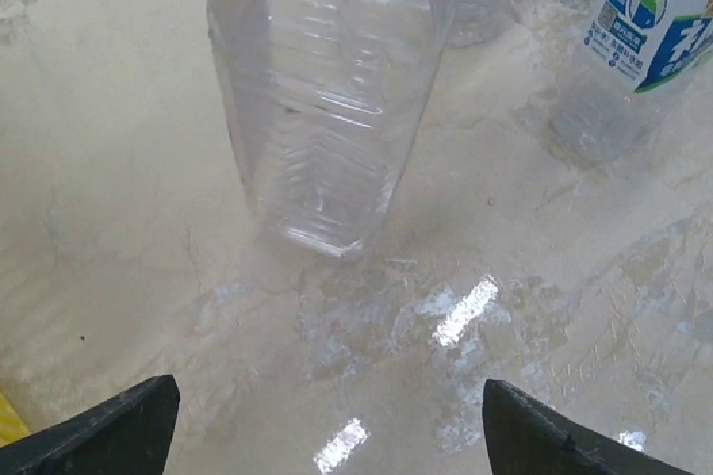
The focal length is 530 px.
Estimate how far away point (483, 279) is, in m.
0.331
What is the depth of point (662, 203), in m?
0.348
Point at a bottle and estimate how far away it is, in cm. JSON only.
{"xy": [659, 25], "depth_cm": 26.3}
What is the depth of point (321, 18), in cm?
19.0
